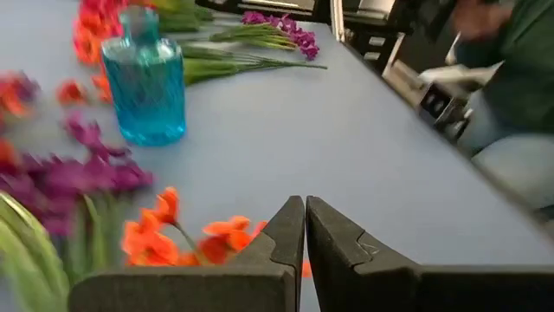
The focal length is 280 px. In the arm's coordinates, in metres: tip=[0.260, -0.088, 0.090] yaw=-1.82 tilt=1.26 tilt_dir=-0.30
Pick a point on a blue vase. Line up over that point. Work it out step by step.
Blue vase: at (141, 55)
Where the gripper would land: below the image
Gap right in the image ≈ -0.120 m
Gap up in the image ≈ 0.147 m
Image right, in the arm's axes = (cos(yaw), sin(yaw)) = (cos(-1.82), sin(-1.82)) = (-0.247, -0.969)
Image up, in the arm's axes = (-sin(yaw), cos(yaw)) = (0.969, -0.247)
Move = gap right × image right + gap up × image up = -0.120 × (-0.247, -0.969) + 0.147 × (0.969, -0.247) = (0.172, 0.080) m
Target = tip + move = (0.260, -0.088) + (0.172, 0.080) = (0.432, -0.008) m
Distance to move = √(0.172² + 0.080²) = 0.190 m
Lined up before moving (within 0.02 m)? 0.190 ≥ 0.02, so no
